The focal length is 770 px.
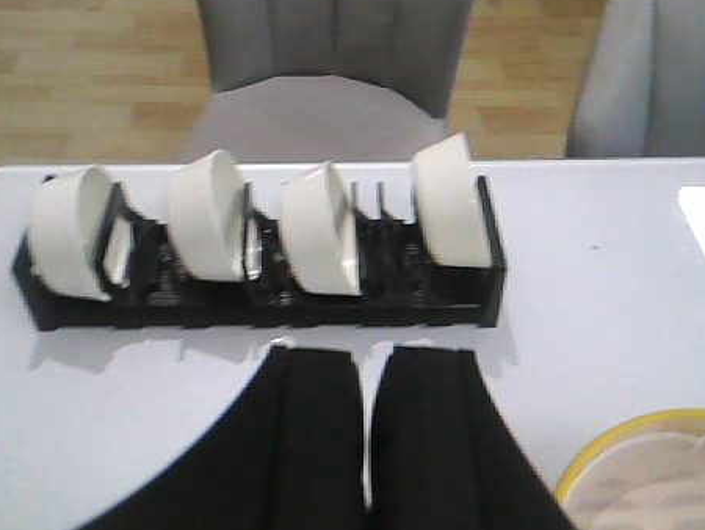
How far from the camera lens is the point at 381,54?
139.2cm

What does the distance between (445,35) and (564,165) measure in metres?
0.531

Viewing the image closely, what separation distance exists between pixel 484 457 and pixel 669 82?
96.9 centimetres

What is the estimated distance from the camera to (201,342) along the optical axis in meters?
0.666

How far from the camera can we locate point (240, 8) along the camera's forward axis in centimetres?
133.3

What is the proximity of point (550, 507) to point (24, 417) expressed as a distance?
0.607 meters

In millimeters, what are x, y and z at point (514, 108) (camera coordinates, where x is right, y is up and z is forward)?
(493, 474, 2308)

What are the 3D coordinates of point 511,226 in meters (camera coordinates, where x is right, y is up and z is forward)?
(0.161, 0.039, 0.771)

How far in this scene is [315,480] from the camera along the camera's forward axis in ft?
0.285

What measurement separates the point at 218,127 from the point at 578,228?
2.569 ft

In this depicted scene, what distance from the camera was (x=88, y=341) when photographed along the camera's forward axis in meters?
0.666

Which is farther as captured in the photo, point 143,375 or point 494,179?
point 494,179

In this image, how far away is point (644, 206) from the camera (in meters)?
0.794

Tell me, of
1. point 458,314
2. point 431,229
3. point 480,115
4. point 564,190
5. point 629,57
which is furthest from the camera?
point 480,115

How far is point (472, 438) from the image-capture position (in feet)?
0.310

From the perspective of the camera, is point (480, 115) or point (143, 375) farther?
point (480, 115)

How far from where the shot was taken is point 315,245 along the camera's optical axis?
0.615 meters

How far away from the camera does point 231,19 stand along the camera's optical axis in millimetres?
1337

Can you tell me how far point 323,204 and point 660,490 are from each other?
31.3 centimetres

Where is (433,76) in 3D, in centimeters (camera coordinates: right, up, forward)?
(14.3, 33.4, 134.3)

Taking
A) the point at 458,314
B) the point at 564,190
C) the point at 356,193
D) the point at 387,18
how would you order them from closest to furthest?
the point at 458,314 → the point at 356,193 → the point at 564,190 → the point at 387,18

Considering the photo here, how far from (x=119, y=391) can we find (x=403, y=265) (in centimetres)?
26.4

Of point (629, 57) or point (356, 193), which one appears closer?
point (356, 193)
